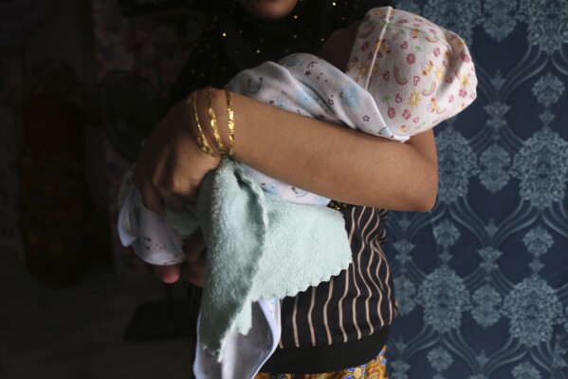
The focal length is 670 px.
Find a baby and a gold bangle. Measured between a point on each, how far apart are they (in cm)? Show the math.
Baby: at (355, 98), depth ≈ 71.7 cm
Gold bangle: at (229, 122), depth ≈ 69.8 cm
Offset across the image ≈ 13.6 cm
Depth offset = 71.7 − 69.8 = 1.9 cm
Total distance = √(offset across the image² + depth offset²) = √(13.6² + 1.9²) = 13.7 cm
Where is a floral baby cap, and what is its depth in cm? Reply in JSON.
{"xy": [412, 69], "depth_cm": 71.4}
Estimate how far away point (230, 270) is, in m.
0.682
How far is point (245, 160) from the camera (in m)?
0.718
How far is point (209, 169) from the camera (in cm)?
72.7
